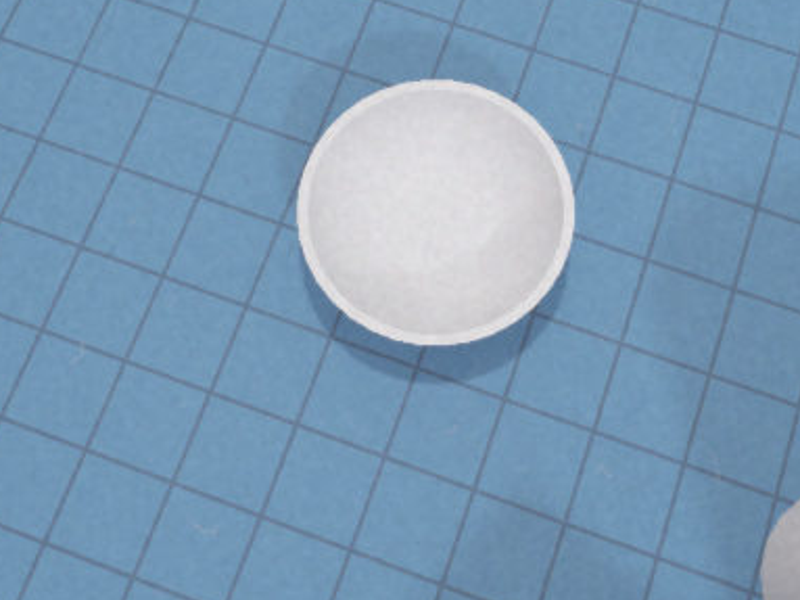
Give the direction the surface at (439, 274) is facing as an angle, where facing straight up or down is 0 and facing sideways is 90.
Approx. 0 deg
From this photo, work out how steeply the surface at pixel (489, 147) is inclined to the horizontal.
Approx. 51 deg
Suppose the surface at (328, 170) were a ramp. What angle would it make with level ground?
Approx. 68 deg
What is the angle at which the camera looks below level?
Approx. 78 deg
